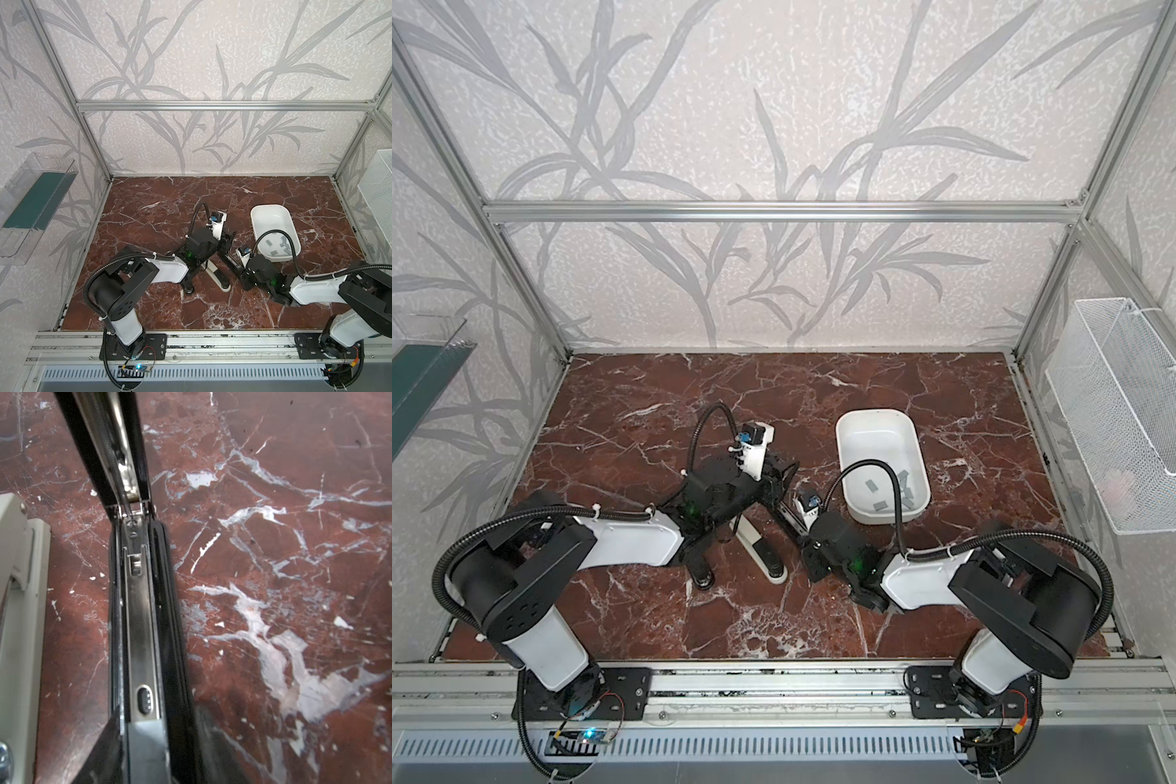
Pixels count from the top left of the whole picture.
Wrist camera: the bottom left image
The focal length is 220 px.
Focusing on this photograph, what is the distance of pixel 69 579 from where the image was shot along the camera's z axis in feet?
0.416

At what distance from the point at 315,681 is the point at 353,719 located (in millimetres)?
19

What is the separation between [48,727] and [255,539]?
0.492ft

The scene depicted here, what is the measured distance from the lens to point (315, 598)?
0.436 feet

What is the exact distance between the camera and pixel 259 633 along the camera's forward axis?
0.124 m

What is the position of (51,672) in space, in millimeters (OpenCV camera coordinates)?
(-78, 43, 108)

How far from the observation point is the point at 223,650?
0.391 feet

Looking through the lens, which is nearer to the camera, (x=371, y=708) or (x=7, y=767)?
(x=7, y=767)

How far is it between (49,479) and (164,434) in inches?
3.81

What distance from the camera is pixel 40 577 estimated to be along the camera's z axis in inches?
4.71

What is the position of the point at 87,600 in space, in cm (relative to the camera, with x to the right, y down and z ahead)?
(-6.5, 0.7, 12.3)

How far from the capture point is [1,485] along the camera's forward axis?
0.495ft

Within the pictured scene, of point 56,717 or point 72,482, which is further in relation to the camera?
point 72,482

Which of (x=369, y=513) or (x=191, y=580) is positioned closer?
(x=191, y=580)

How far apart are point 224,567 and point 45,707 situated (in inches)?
4.75

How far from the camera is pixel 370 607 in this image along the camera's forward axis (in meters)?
0.133

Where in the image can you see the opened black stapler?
(141, 613)

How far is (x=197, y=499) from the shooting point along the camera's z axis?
0.154 meters
